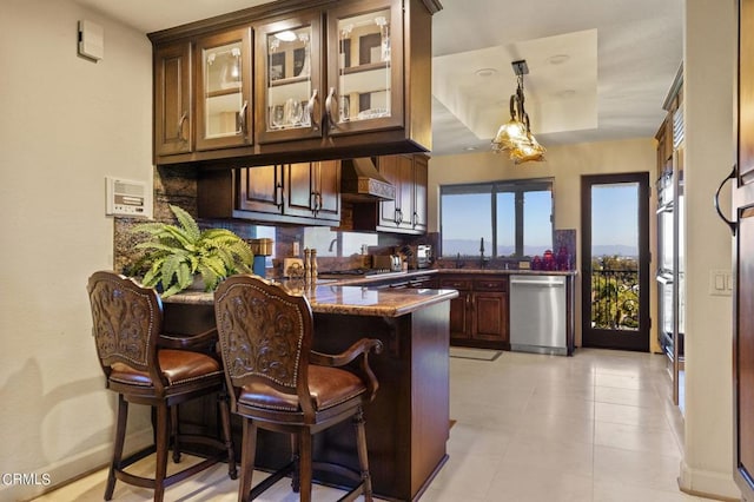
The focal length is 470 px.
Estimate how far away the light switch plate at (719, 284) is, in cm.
228.3
